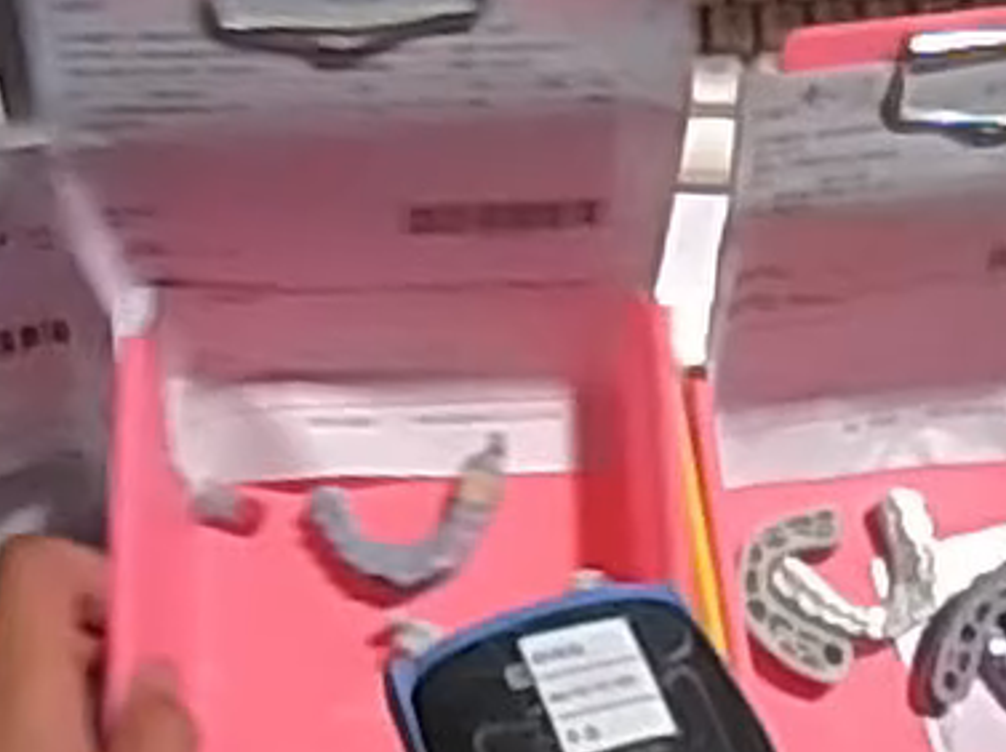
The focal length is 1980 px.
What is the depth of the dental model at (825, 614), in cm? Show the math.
Edges: (739, 592), (942, 592)
Real size ≈ 6.9 cm
Apparent size = 942 - 739 = 203 px
Distance from the camera = focal length * real size / apparent size = 1980 * 6.9 / 203 = 67.3 cm
